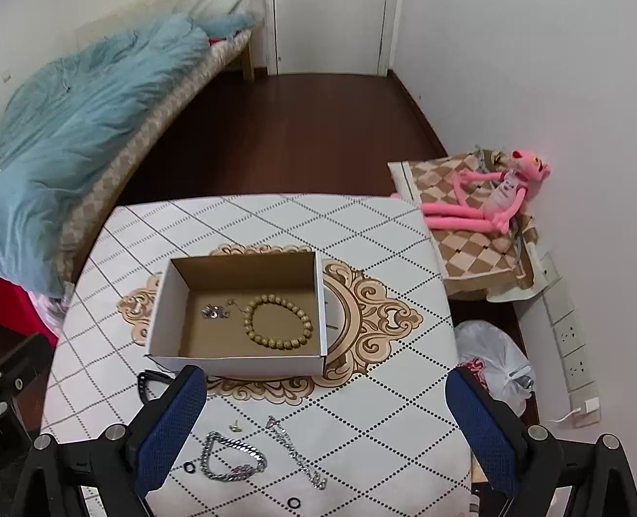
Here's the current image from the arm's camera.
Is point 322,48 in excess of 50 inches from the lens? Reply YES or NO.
YES.
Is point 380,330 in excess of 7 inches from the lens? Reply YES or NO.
YES.
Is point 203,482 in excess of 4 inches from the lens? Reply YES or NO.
YES.
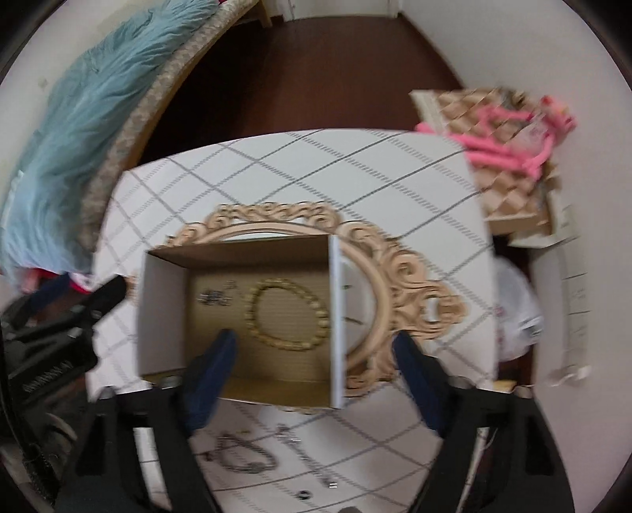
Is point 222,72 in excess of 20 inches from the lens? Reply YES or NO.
YES.
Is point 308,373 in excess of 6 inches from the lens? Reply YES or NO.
YES.
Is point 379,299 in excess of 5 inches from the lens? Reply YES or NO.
YES.
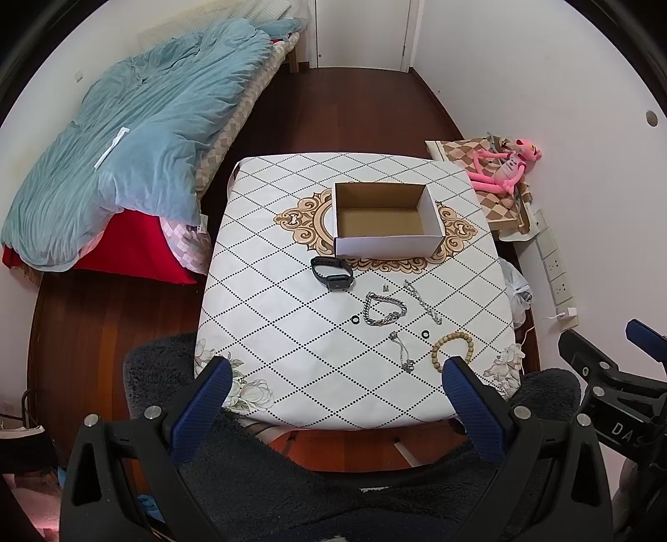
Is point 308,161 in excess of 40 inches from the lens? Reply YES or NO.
NO.
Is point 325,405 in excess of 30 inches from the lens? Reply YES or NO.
NO.
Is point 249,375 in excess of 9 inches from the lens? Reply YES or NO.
YES.
